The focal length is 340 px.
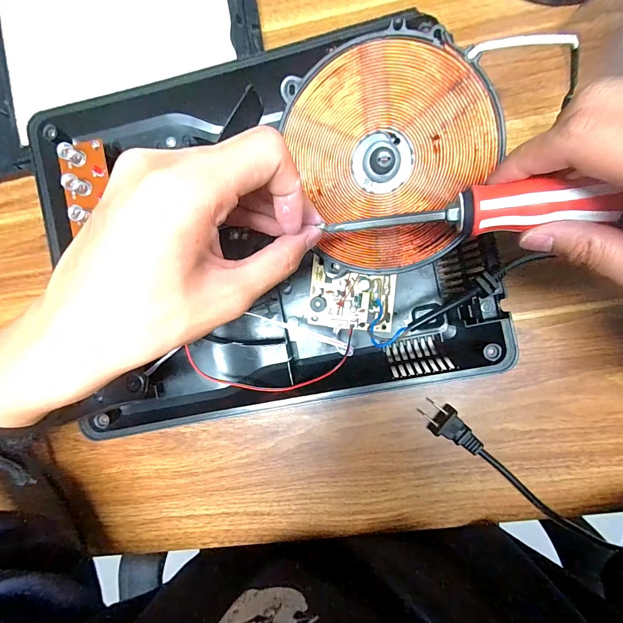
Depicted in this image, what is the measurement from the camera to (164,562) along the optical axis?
41.4 centimetres

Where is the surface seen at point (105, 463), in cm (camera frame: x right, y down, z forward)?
(-20.0, 14.8, 33.4)

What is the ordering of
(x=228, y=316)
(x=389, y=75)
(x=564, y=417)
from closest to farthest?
(x=228, y=316) < (x=389, y=75) < (x=564, y=417)

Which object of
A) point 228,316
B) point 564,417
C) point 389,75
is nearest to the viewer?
point 228,316

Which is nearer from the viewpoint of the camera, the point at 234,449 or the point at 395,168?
the point at 395,168

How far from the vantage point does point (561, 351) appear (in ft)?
0.958

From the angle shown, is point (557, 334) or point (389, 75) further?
point (557, 334)

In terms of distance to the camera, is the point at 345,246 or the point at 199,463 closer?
the point at 345,246

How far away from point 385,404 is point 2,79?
0.483m

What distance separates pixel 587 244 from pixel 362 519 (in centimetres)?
27.4

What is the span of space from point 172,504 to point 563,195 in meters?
0.381

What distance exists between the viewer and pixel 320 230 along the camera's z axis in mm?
194

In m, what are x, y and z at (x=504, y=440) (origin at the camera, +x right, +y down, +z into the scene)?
(0.164, 0.110, 0.293)

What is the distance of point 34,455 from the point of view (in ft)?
1.071

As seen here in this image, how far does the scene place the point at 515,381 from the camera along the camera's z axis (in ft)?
0.964

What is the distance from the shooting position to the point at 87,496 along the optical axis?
0.333 metres

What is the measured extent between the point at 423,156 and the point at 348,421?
223 millimetres

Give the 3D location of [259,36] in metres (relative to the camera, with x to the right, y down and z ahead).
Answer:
(-0.048, -0.252, 0.316)

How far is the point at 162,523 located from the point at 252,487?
9.6 cm

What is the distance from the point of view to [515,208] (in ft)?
0.549

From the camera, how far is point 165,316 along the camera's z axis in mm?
149

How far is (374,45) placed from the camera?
233 mm

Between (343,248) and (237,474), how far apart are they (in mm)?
226
